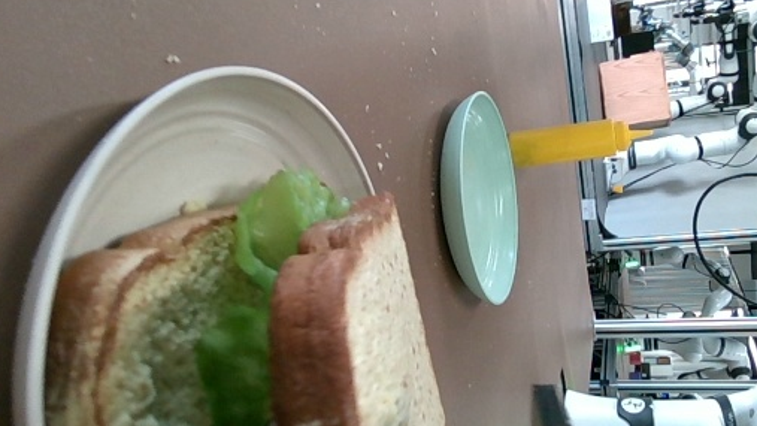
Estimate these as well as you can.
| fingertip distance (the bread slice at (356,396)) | 57 millimeters |
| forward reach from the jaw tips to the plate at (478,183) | 415 millimeters |
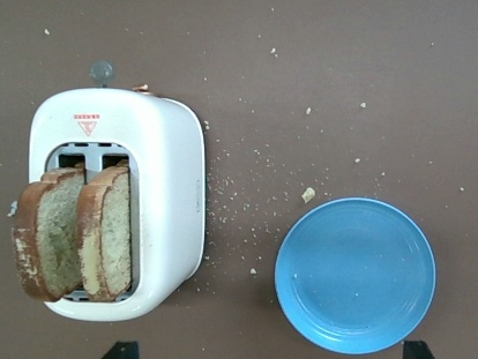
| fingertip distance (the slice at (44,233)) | 271 millimeters |
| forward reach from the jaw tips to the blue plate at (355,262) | 397 millimeters |
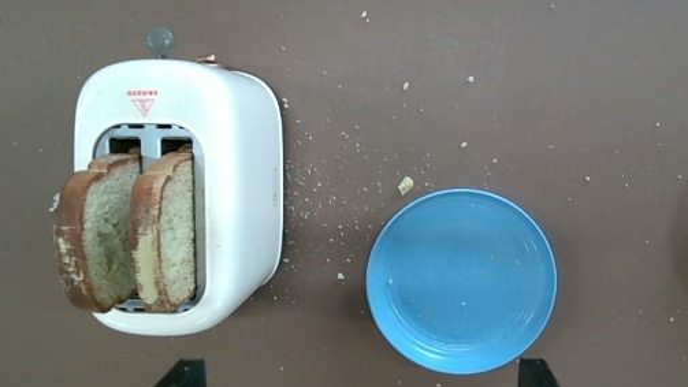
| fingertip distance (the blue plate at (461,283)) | 416 millimeters |
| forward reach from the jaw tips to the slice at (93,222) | 191 millimeters |
